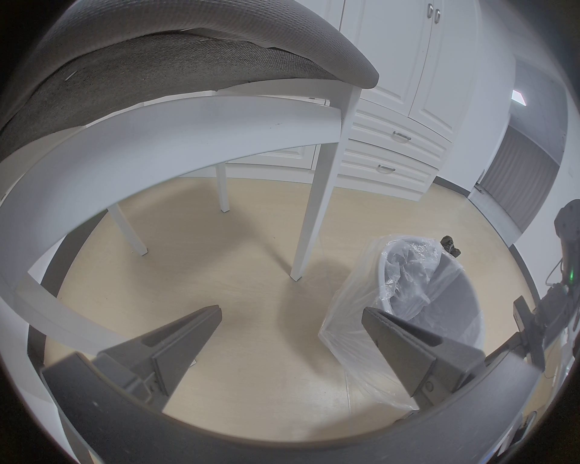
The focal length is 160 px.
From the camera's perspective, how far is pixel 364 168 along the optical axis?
0.718 meters

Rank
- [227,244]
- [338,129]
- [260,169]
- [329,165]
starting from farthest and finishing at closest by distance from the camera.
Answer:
1. [260,169]
2. [227,244]
3. [329,165]
4. [338,129]

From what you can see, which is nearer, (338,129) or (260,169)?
(338,129)

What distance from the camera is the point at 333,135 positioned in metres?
0.151

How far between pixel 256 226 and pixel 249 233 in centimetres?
4.1

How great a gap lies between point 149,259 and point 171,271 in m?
0.102

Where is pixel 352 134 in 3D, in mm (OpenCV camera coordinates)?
(278, -432, 592)

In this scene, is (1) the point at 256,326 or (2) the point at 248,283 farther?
(2) the point at 248,283

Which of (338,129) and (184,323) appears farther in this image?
(338,129)

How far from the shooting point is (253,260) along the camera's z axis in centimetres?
44.1

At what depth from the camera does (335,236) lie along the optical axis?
55.2 cm

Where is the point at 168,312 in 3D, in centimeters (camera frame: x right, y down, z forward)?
(-29.9, 19.6, 29.8)

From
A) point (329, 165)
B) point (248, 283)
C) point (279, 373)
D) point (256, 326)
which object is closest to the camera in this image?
point (329, 165)

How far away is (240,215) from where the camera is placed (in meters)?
0.567

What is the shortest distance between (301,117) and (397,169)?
86.3cm

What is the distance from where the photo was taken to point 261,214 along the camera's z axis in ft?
1.917

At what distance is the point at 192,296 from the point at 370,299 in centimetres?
39.4

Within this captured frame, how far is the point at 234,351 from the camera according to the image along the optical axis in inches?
10.79

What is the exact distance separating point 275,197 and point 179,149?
24.44 inches

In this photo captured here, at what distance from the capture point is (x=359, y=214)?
665 mm

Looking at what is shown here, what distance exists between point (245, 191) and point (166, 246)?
39.3 cm

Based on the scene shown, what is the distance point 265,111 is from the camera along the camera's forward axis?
0.086 m

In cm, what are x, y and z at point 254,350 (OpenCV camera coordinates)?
(-7.5, 25.2, 28.2)
